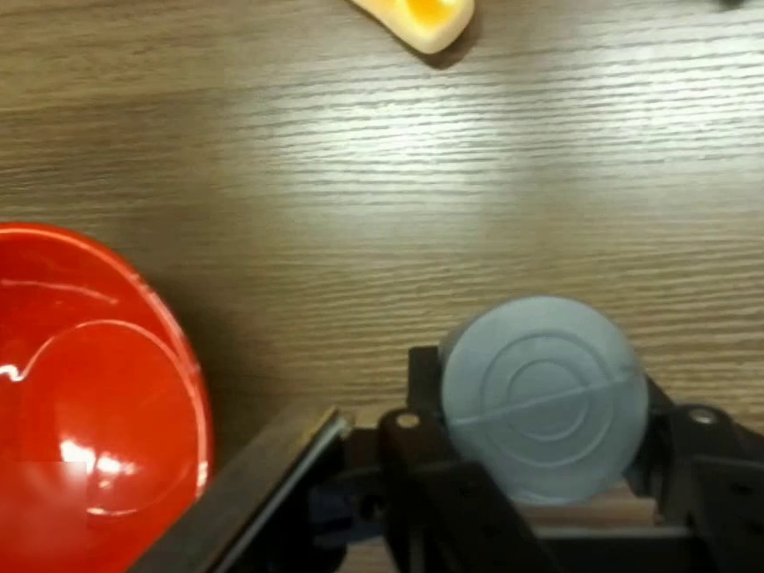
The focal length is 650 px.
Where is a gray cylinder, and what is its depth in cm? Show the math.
Location: (546, 398)
Endpoints: (498, 305), (593, 495)
Apparent span = sqrt((593 - 498)**2 + (495 - 305)**2) = 212 px
Actual span ~ 4.4 cm
Distance = focal length * actual span / apparent span = 650 * 4.4 / 212 = 13.5 cm
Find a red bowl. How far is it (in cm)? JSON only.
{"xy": [26, 379], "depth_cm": 29.2}
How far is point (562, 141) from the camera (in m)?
0.243
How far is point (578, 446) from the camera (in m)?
0.134
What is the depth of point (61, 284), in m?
0.266
